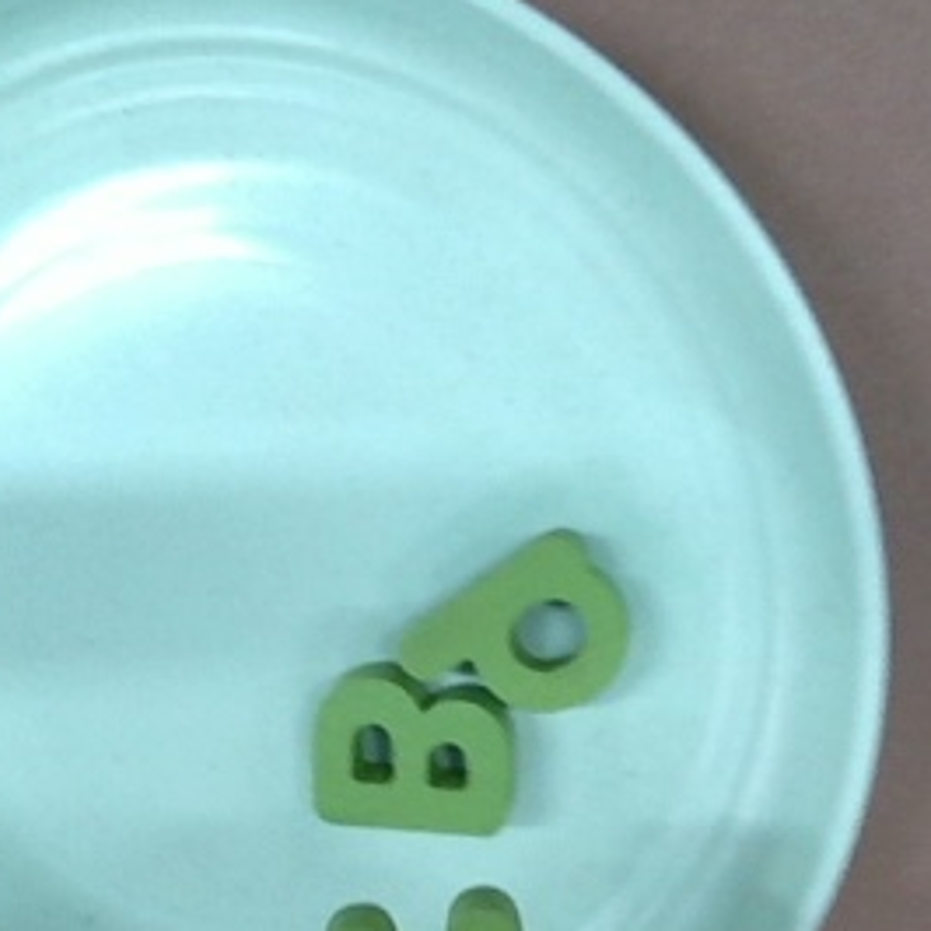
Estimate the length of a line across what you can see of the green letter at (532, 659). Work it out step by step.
Actual span ≈ 2.3 cm
Opposite edges: (478, 582), (565, 705)
Span in the image = √((565 − 478)² + (705 − 582)²) = 151 px
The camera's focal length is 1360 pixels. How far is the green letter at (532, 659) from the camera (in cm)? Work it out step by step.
Distance from the camera = focal length × actual span / span in the image = 1360 × 2.3 / 151 = 20.7 cm
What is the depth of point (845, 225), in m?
0.198
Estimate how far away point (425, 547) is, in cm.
21.2
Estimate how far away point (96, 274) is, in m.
0.211
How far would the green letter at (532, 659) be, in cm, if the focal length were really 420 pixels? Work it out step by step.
Distance from the camera = focal length × actual span / span in the image = 420 × 2.3 / 151 = 6.4 cm
